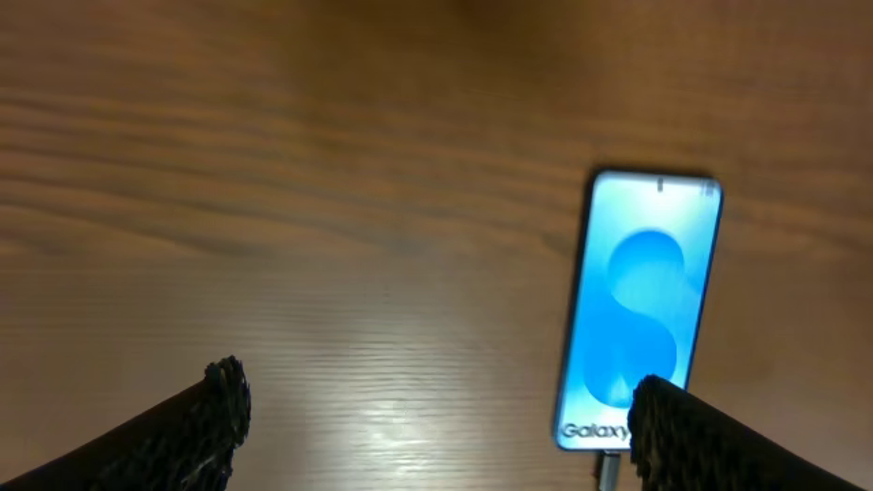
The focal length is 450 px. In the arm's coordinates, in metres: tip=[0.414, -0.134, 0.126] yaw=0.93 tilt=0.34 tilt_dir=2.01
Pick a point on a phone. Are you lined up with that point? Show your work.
Phone: at (649, 224)
Going straight down, the gripper lands at: (394, 272)
Gap right in the picture ≈ 0.131 m
Gap up in the picture ≈ 0.024 m
Picture right, in the arm's axes = (cos(yaw), sin(yaw)) = (cos(0.93), sin(0.93)) = (0.598, 0.802)
Picture up, in the arm's axes = (-sin(yaw), cos(yaw)) = (-0.802, 0.598)
Move = gap right * picture right + gap up * picture up = 0.131 * (0.598, 0.802) + 0.024 * (-0.802, 0.598) = (0.059, 0.119) m
Target = tip + move = (0.414, -0.134) + (0.059, 0.119) = (0.473, -0.015) m
Distance to move = sqrt(0.059^2 + 0.119^2) = 0.133 m
Lined up (within 0.02 m)? 0.133 >= 0.02, so no
